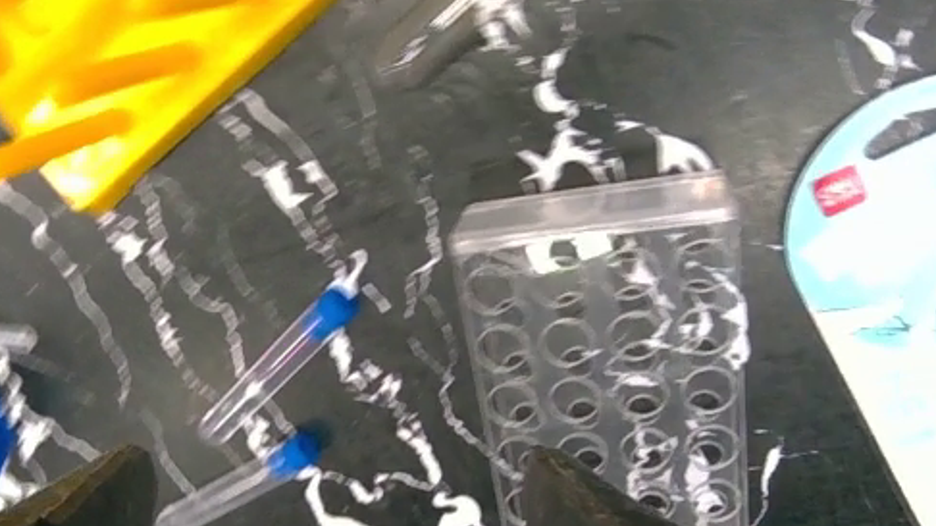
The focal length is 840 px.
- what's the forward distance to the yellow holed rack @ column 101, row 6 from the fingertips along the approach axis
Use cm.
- 16.2 cm.
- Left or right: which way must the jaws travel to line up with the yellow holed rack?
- Left.
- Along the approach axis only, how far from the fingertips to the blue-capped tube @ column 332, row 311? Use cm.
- 11.3 cm.
